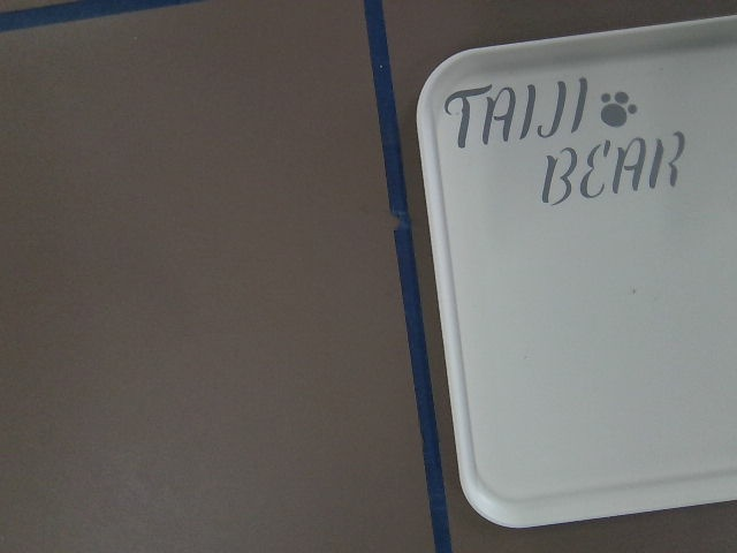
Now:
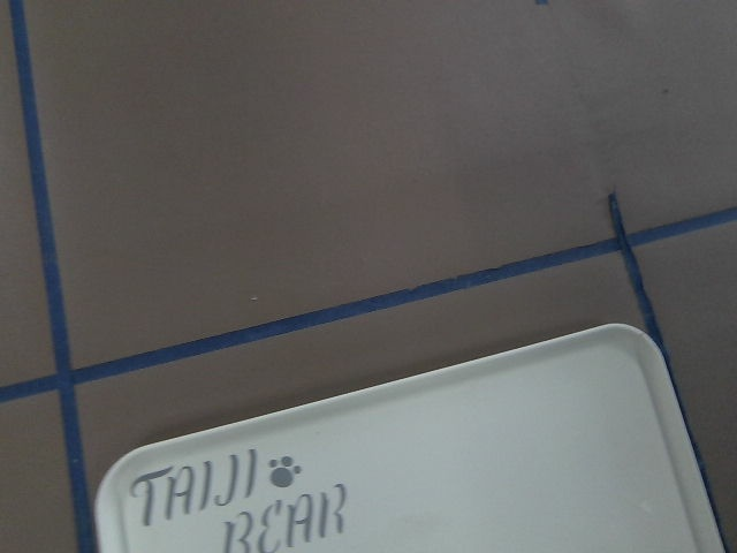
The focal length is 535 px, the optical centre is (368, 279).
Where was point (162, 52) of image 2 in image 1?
out of view
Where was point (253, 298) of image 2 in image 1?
out of view
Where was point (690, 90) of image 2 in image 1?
out of view
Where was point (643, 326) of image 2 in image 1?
out of view
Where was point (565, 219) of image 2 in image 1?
out of view
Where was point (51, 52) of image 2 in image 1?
out of view
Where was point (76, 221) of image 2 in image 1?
out of view
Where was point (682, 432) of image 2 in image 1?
out of view
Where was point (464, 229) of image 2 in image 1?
out of view
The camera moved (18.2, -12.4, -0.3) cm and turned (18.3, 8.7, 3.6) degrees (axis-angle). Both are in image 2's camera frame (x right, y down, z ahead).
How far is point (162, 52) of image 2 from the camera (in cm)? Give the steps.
In image 1: out of view, so can't triangulate
Estimated depth ≈ 38.9 cm
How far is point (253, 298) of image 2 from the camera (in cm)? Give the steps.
In image 1: out of view, so can't triangulate
Estimated depth ≈ 36.0 cm
